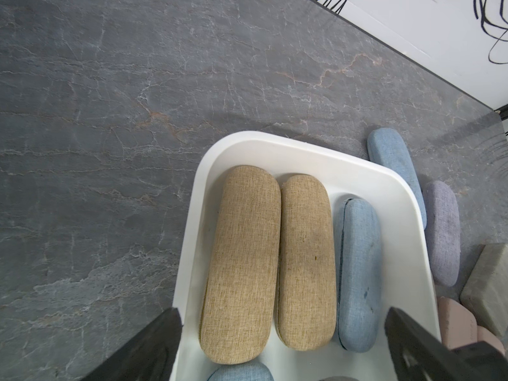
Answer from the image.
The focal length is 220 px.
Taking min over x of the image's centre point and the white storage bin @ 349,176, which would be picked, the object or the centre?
the centre
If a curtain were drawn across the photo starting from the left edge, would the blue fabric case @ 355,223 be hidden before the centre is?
no
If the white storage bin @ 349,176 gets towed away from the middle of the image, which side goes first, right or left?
right
